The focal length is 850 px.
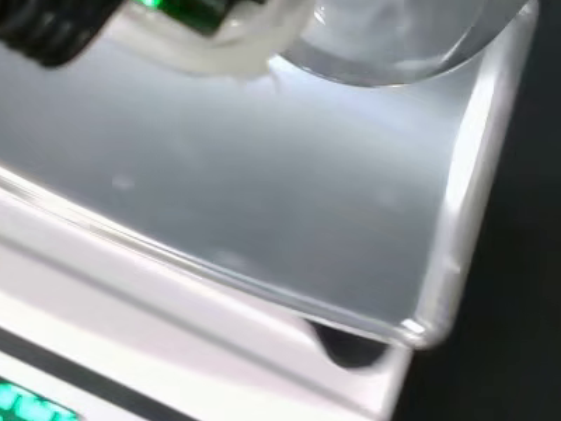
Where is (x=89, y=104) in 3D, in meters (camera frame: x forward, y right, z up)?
(0.272, -0.060, 0.033)

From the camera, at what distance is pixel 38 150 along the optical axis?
0.853 feet

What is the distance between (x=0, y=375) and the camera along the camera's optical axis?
9.77 inches

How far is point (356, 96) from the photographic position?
293mm

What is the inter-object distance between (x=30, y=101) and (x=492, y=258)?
16.0cm

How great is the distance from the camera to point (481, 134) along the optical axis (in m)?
0.29

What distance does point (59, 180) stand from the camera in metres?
0.26

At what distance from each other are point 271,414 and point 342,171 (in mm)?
80

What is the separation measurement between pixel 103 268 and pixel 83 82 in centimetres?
6.0

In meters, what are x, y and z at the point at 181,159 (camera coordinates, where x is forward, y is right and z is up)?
(0.269, -0.031, 0.016)

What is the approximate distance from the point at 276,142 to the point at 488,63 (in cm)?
8.7

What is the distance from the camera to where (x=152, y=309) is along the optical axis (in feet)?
0.86

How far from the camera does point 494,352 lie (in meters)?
0.28

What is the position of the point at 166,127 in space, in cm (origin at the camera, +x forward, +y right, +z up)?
(27.3, -3.6, 2.7)

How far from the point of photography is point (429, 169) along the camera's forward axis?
28.5 cm

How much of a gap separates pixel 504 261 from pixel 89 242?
13.9 cm

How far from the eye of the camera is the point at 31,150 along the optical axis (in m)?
0.26
